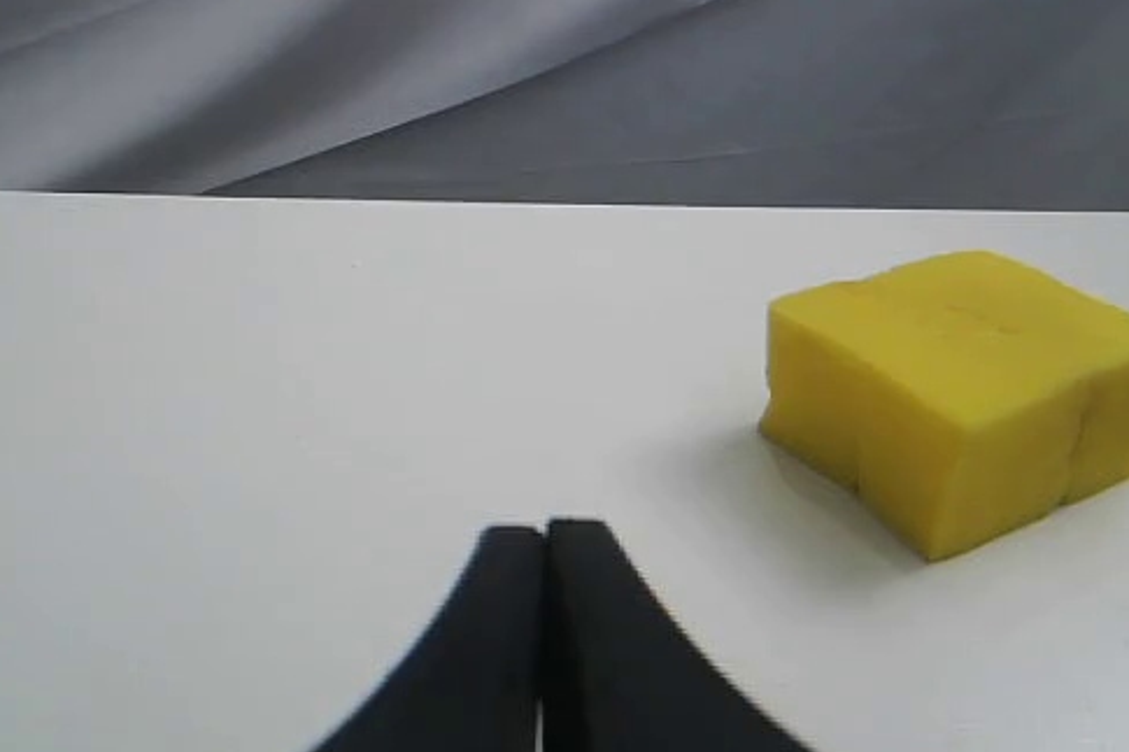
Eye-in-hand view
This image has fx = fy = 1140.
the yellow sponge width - 15.3 centimetres.
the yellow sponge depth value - 39.2 centimetres.
